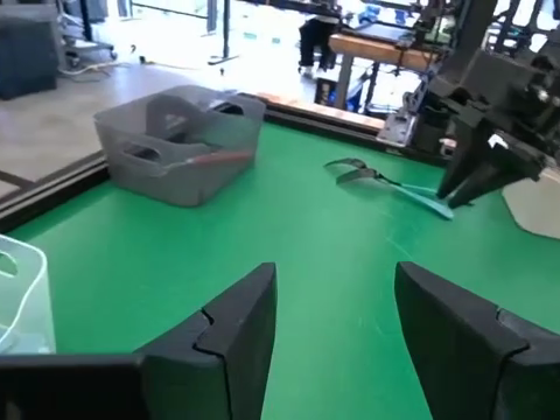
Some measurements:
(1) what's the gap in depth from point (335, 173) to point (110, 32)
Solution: 3572 millimetres
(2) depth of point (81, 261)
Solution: 354 millimetres
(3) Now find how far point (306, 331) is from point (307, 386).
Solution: 49 millimetres
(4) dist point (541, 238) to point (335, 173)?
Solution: 289 millimetres
